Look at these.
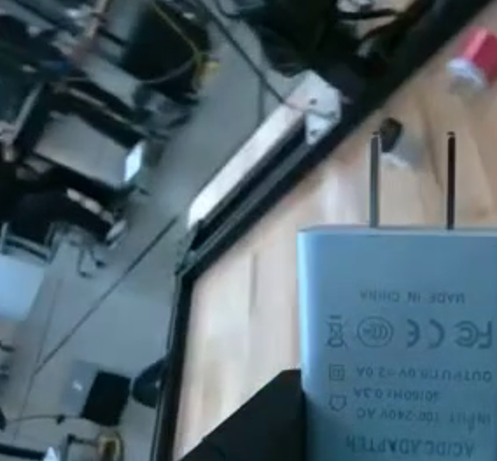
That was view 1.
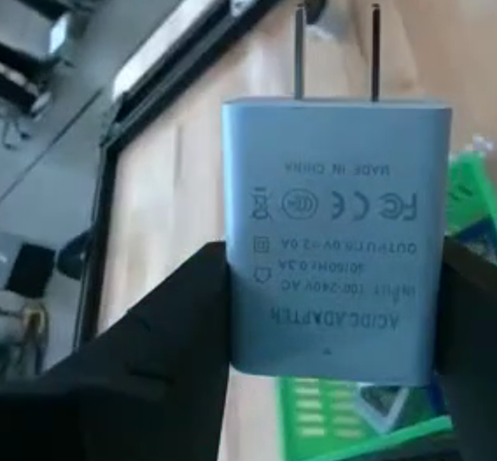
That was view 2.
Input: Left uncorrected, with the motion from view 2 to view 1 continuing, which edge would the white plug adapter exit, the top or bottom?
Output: bottom
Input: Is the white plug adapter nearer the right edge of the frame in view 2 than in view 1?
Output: no
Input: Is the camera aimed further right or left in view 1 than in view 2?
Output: left
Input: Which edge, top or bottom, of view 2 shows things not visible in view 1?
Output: bottom
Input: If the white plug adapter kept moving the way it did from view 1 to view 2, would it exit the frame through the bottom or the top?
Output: the top
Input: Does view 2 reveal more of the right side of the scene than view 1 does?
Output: yes
